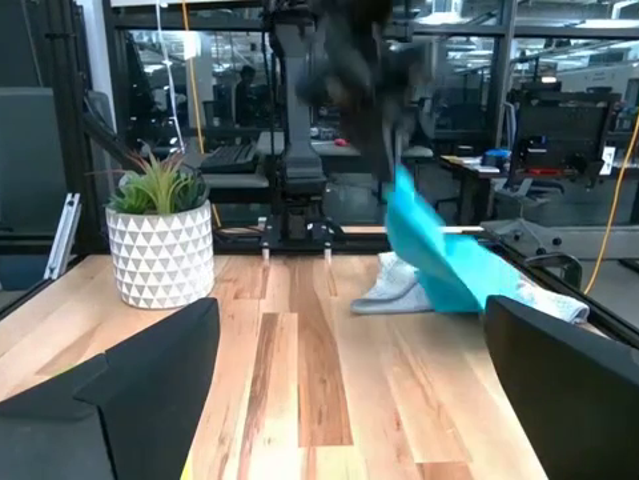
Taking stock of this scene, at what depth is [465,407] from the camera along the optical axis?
14.85 inches

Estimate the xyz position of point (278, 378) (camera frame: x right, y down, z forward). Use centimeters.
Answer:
(-3.9, 13.2, 41.1)

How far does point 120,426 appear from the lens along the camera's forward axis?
2.45 inches

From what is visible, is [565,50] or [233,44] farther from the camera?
[565,50]

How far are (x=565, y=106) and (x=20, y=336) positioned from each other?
2.295 meters

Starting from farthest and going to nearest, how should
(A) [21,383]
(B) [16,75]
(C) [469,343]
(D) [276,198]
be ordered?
(B) [16,75]
(D) [276,198]
(C) [469,343]
(A) [21,383]

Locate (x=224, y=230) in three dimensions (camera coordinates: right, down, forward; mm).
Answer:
(-180, -19, 814)

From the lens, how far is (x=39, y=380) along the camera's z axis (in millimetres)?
397

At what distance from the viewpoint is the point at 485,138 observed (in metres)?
3.357

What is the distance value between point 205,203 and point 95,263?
263mm

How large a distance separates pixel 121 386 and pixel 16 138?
1.959 metres

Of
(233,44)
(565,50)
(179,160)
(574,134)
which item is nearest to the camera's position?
(179,160)

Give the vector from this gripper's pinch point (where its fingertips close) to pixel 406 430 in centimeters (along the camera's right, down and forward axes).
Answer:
(6.1, 13.5, 24.0)

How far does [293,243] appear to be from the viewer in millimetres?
740

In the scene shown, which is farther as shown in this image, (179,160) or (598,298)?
(598,298)

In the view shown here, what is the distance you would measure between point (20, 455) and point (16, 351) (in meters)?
0.500

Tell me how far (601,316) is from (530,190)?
10.620 ft

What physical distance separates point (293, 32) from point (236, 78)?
2494 millimetres

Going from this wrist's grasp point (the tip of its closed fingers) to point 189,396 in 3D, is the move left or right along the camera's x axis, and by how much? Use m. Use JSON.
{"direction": "left", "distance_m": 0.035}

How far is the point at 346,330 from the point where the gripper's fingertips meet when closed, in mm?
402

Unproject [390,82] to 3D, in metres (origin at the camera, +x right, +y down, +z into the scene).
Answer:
(0.067, -0.148, 0.406)

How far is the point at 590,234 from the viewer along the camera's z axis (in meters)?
3.434

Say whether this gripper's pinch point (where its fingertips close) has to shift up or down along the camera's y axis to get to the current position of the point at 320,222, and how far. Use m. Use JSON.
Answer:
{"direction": "up", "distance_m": 0.051}

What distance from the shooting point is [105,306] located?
545mm

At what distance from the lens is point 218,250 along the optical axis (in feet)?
2.450

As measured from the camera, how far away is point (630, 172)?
220.3 cm

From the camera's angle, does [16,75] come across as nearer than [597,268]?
Yes
